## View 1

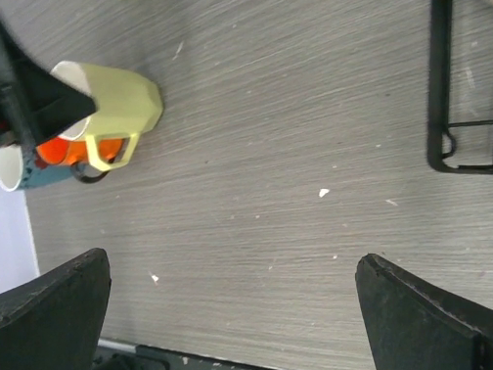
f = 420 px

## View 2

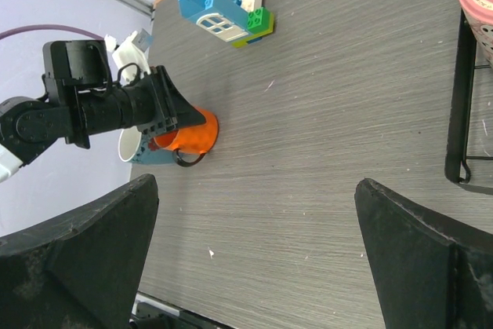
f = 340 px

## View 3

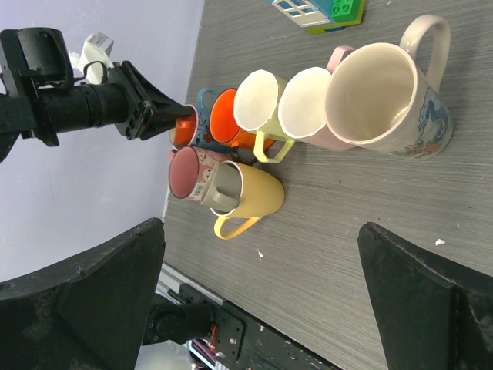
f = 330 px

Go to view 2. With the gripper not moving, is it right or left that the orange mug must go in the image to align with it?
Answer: Right
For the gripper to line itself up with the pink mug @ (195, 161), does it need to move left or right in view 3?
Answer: Left
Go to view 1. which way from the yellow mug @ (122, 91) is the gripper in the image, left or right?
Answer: Right
